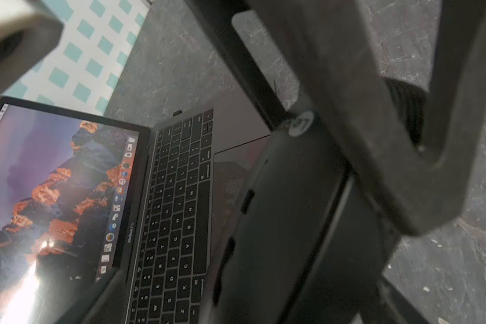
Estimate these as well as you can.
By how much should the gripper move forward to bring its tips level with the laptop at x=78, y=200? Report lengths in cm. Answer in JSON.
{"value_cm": 22.6}

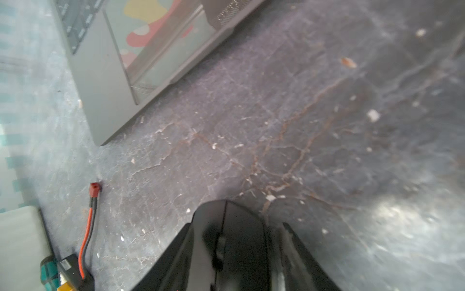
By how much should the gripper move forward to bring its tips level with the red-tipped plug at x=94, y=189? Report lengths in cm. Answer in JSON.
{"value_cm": 7.9}

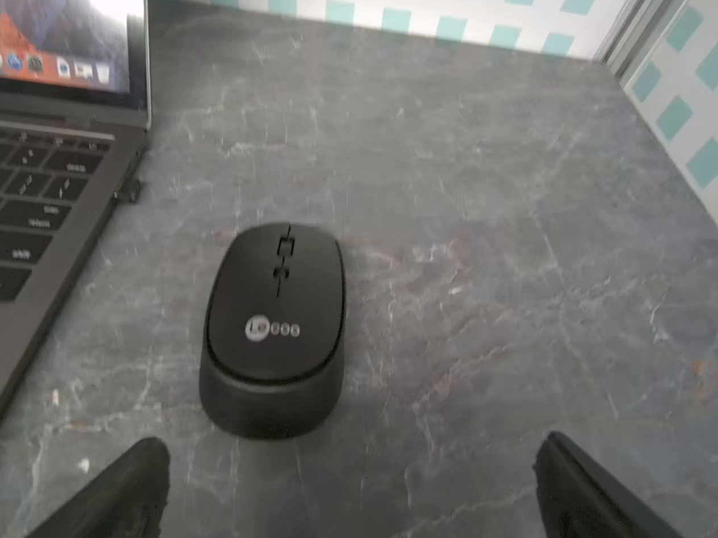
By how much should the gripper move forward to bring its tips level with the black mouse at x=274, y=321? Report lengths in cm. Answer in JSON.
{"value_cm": 6.2}

